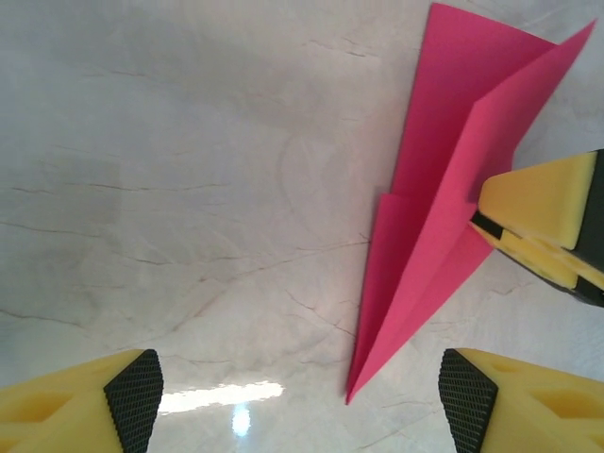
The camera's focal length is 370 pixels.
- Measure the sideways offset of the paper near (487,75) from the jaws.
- right by 10.3 cm
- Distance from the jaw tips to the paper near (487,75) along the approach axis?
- 14.6 cm
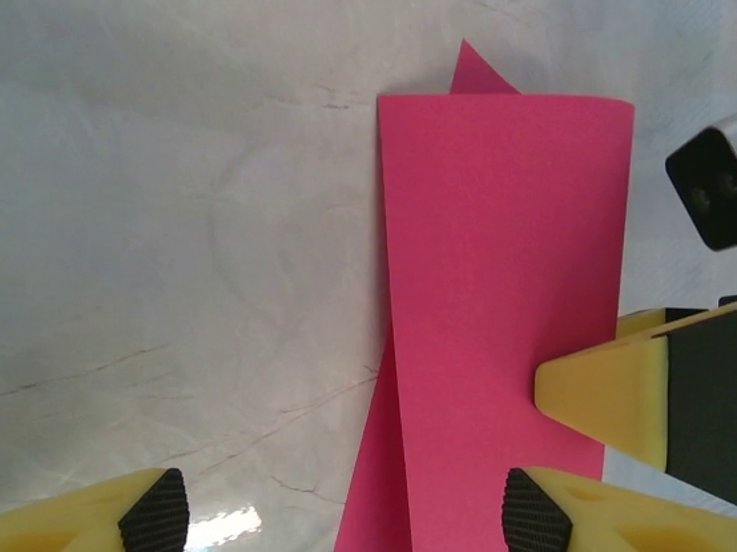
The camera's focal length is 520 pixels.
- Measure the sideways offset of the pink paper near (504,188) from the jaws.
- right by 5.2 cm
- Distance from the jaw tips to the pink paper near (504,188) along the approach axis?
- 9.5 cm
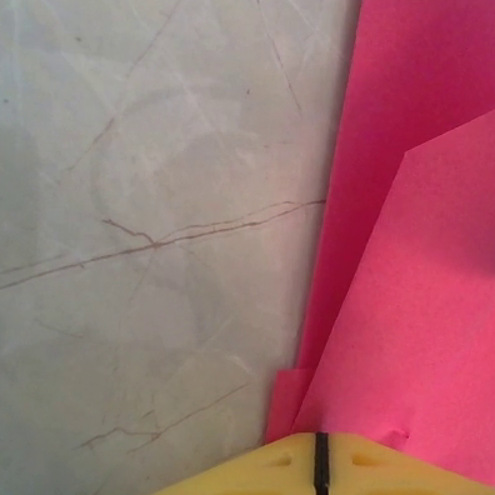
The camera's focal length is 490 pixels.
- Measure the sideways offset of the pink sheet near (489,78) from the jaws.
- right by 3.5 cm
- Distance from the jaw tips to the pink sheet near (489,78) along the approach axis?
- 3.9 cm
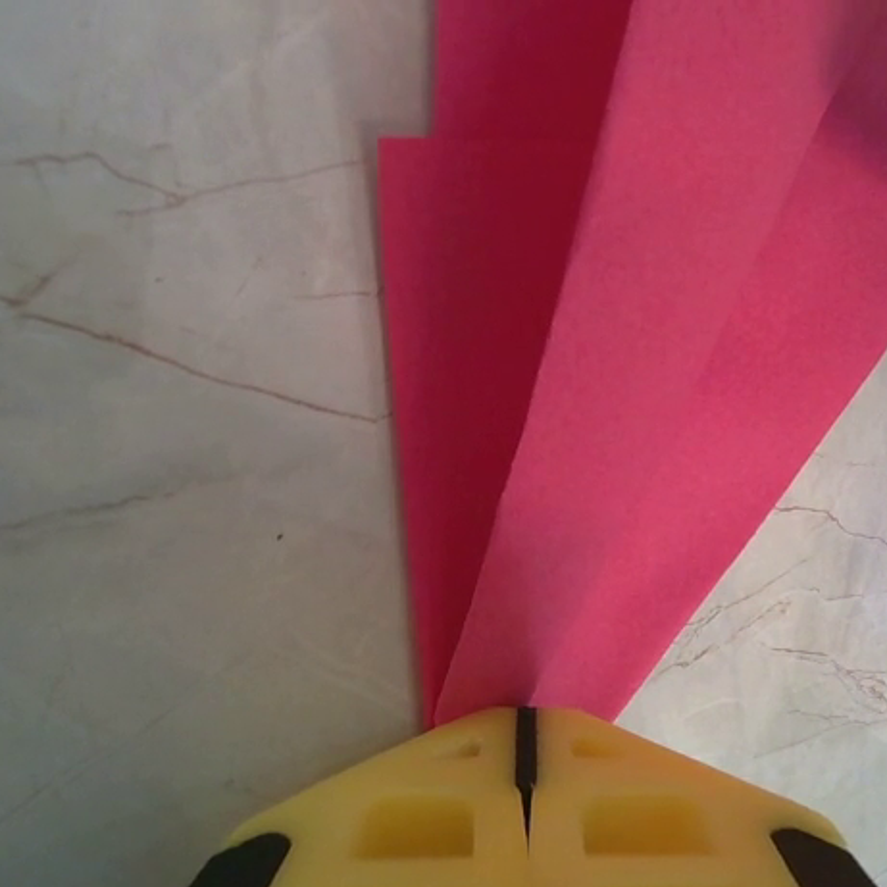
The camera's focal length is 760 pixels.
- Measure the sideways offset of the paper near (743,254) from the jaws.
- right by 2.4 cm
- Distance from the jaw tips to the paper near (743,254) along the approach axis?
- 1.8 cm
